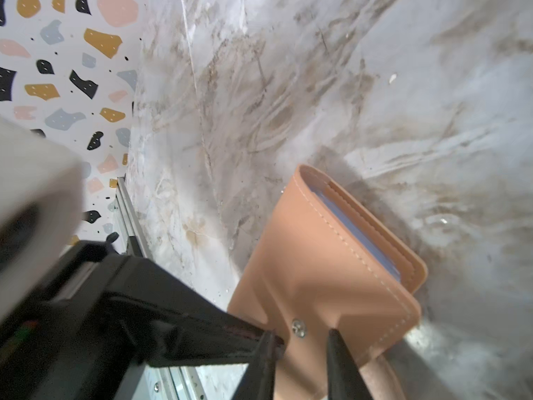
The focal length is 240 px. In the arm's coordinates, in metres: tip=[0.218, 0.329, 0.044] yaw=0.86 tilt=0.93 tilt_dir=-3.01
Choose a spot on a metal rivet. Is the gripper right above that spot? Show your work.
Metal rivet: at (297, 324)
Going straight down, the gripper lands at: (320, 335)
Offset right in the image ≈ -0.014 m
Offset up in the image ≈ 0.001 m
Image right, in the arm's axes = (cos(yaw), sin(yaw)) = (cos(0.86), sin(0.86)) = (0.652, 0.758)
Image up, in the arm's axes = (-sin(yaw), cos(yaw)) = (-0.758, 0.652)
Move = offset right * image right + offset up * image up = -0.014 * (0.652, 0.758) + 0.001 * (-0.758, 0.652) = (-0.010, -0.010) m
Goal = tip + move = (0.218, 0.329) + (-0.010, -0.010) = (0.208, 0.319) m
Distance to move = sqrt((-0.010)^2 + (-0.010)^2) = 0.014 m
Lined up (within 0.02 m)? 0.014 < 0.02, so yes
